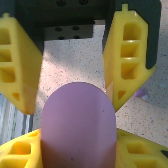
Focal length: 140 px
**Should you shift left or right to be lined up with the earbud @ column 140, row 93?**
Right.

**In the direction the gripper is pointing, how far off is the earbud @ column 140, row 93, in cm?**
15.6 cm.

